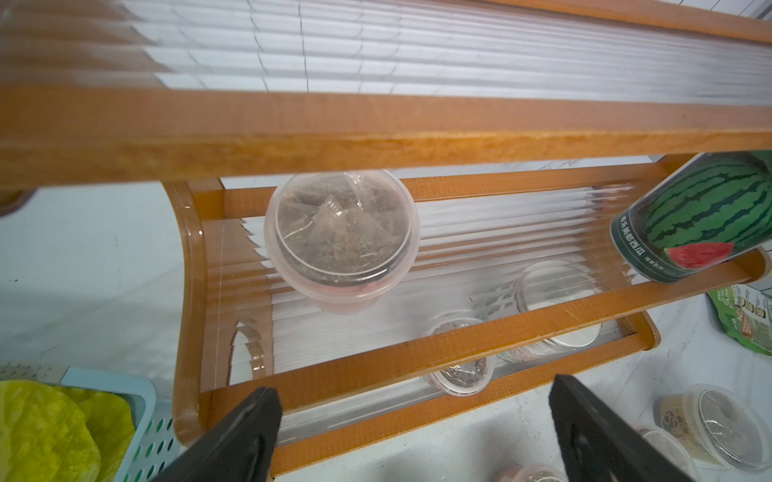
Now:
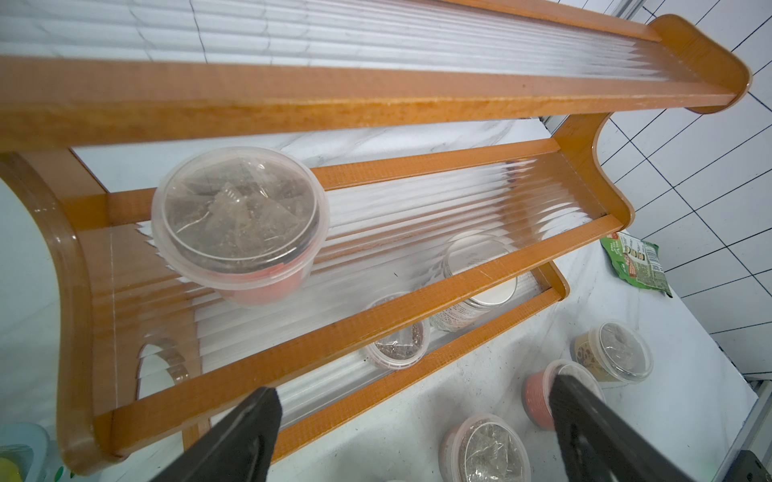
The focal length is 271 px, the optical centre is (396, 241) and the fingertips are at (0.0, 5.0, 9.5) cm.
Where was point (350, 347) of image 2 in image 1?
[421, 371]
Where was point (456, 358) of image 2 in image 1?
[516, 393]
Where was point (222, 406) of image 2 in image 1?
[300, 407]
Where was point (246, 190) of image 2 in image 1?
[345, 202]
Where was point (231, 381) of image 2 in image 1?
[309, 384]
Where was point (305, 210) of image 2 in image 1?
[397, 227]
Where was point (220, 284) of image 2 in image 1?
[316, 294]
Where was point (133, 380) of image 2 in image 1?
[226, 366]
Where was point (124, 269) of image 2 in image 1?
[230, 260]
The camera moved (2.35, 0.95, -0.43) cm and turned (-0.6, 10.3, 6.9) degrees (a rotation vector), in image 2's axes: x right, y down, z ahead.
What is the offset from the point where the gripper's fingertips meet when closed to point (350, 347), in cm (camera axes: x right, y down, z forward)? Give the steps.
In image 1: (421, 371)
Lens distortion: small
Without the rotation = (421, 371) rotated by (0.6, -10.3, -6.9) degrees = (387, 366)
Parallax in x = 387 - 350 = 37 px
Pixels from centre = 387 - 396 = -9 px
Depth = (focal length · move right - pixels from centre · move ahead) / parallax = (271 · 2.35 - (-9) · (-0.43)) / 37 = (636.85 - 3.87) / 37 = 632.98 / 37 = 17.1 cm
Right of the camera ≈ -2.9 cm
Down from the camera ≈ 6.3 cm
From the fingertips = (right, down, depth) - fingertips = (-2.9, 6.3, 17.1) - (0.0, 5.0, 9.5) = (-2.9, 1.3, 7.6) cm
If I closed now, would that point be between the fingertips? no
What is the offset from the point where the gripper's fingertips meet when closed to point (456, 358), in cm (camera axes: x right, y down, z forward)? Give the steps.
In image 1: (516, 393)
Lens distortion: small, but non-square pixels can throw off triangulation
Depth ≈ 33.8 cm
Right of the camera ≈ 7.5 cm
Down from the camera ≈ 13.7 cm
From the fingertips = (right, down, depth) - fingertips = (7.5, 13.7, 33.8) - (0.0, 5.0, 9.5) = (7.5, 8.7, 24.3) cm
If I closed now, would that point be between the fingertips? no
